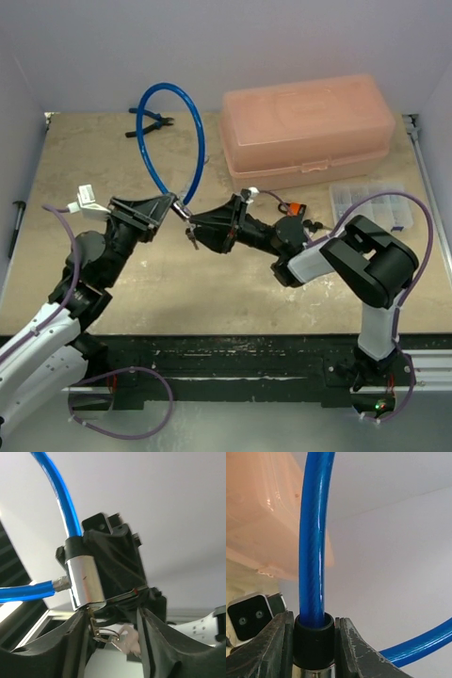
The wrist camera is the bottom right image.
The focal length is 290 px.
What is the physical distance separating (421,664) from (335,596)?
1.053 ft

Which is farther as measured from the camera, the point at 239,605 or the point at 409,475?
the point at 409,475

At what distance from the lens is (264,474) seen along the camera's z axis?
0.362 m

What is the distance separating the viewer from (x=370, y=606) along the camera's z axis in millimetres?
870

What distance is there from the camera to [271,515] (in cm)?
36.4

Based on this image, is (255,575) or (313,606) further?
(255,575)

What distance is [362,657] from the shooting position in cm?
8.9

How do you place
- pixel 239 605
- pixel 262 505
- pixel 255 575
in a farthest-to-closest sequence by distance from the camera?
pixel 255 575 → pixel 262 505 → pixel 239 605

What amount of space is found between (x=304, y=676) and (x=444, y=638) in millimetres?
82

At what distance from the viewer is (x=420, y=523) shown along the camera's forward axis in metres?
0.933

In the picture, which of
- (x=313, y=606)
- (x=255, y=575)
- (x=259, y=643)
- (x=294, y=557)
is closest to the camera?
(x=259, y=643)

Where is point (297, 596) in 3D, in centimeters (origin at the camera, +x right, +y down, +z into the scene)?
(-13.8, 10.2, 93.6)

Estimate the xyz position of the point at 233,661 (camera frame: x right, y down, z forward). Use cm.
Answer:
(-3.2, 2.9, 8.4)

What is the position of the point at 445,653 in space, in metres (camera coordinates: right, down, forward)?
(0.288, 0.240, 0.776)

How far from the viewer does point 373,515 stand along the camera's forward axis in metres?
0.981

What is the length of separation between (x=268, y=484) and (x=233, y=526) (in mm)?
71

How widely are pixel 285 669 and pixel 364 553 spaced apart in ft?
2.757

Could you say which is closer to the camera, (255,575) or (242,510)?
(242,510)

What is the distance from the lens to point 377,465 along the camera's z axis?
2.633 feet

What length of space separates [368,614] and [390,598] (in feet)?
0.274

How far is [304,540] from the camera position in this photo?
0.120 m

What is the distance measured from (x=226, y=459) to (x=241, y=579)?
33.8 cm

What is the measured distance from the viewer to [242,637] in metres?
0.293
